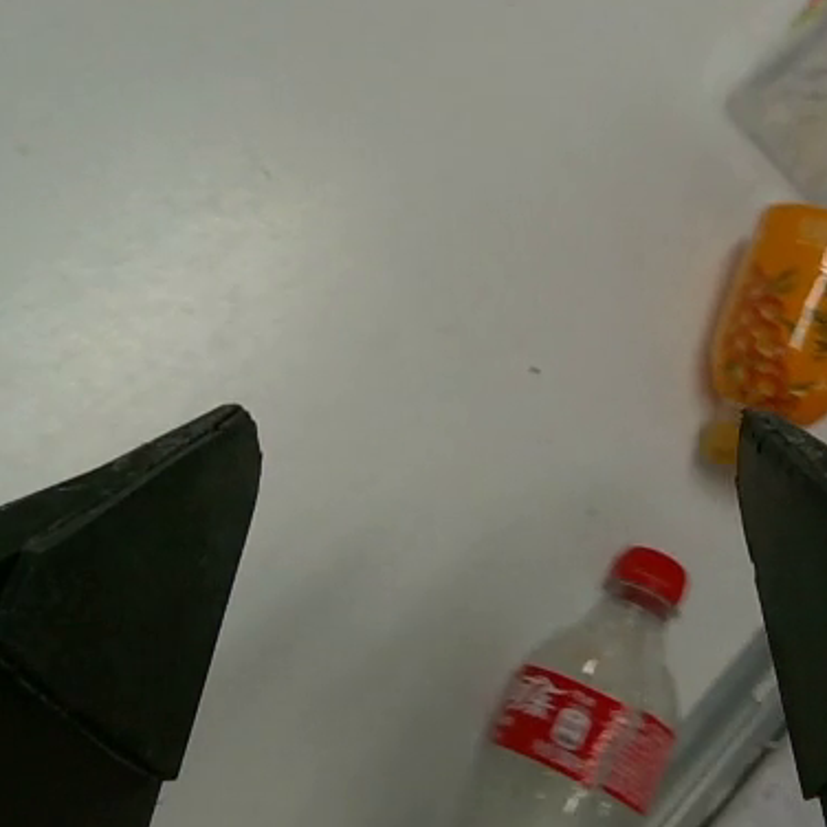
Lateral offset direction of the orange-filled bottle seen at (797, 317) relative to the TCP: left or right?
right
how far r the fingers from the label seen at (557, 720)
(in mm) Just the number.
201
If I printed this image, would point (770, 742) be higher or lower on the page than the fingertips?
lower
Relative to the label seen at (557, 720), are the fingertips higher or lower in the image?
higher
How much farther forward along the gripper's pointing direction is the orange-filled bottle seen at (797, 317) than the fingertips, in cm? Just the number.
14.8
